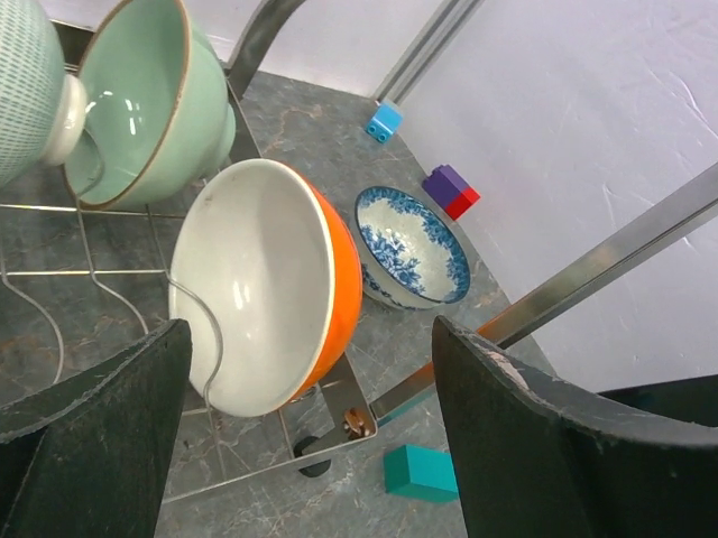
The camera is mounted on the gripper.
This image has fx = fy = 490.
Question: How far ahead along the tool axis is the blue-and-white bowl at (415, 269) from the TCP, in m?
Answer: Around 0.202 m to go.

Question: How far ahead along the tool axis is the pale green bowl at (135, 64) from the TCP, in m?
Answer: Around 0.200 m to go.

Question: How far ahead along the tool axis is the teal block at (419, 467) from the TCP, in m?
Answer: Around 0.017 m to go.

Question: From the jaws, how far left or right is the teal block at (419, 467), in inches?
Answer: Approximately 2.6 in to the right.

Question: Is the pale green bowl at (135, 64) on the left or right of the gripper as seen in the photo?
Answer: From what I can see, left.

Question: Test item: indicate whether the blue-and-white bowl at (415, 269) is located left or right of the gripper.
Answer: From what I can see, right.

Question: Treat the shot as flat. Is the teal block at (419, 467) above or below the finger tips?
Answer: The teal block at (419, 467) appears below the finger tips in the shot.

